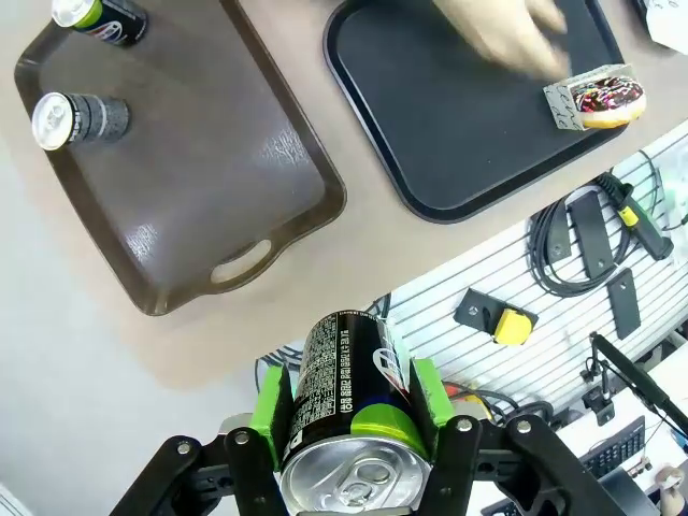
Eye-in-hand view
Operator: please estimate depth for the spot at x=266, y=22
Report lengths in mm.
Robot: Somewhere near 334 mm.
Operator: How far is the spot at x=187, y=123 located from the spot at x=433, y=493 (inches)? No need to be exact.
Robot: Roughly 16 in.
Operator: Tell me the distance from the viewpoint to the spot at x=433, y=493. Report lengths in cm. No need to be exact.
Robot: It's 8 cm away.
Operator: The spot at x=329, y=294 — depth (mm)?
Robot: 455 mm from the camera.
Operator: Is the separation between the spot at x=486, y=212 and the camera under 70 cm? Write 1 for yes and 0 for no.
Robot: 1
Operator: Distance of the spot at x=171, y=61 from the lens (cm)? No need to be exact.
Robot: Approximately 34 cm.
